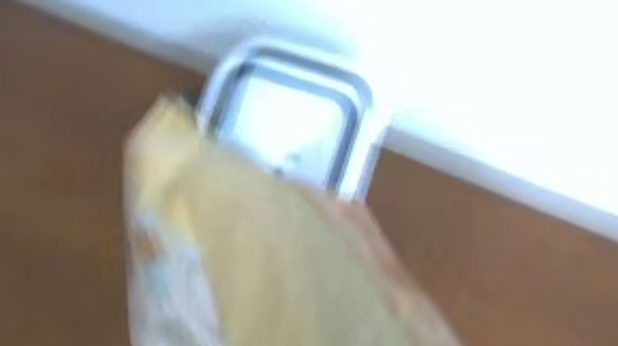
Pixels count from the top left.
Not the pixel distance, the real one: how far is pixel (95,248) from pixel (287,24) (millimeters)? 174
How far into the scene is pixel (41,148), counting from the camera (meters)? 0.436
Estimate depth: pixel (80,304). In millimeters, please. 391
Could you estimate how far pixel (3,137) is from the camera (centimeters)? 43.8
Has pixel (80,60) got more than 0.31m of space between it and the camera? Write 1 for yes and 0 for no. 1
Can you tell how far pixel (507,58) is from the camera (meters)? 0.373
